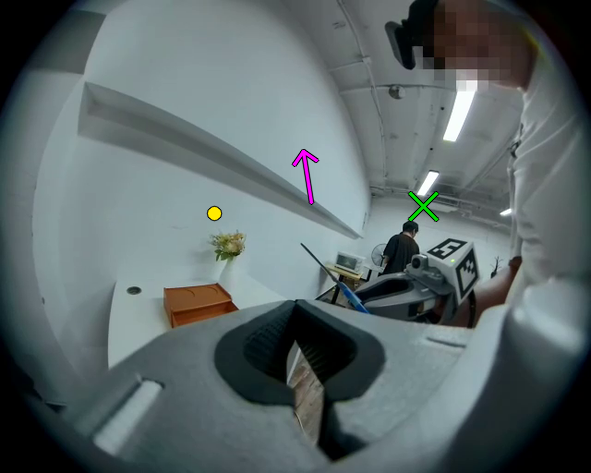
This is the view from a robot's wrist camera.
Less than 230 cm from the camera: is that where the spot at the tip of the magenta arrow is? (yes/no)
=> Yes
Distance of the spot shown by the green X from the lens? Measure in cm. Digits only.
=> 339.3
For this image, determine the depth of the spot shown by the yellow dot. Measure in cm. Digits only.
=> 72.2
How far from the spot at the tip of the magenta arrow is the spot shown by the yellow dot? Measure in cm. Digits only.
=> 78.4
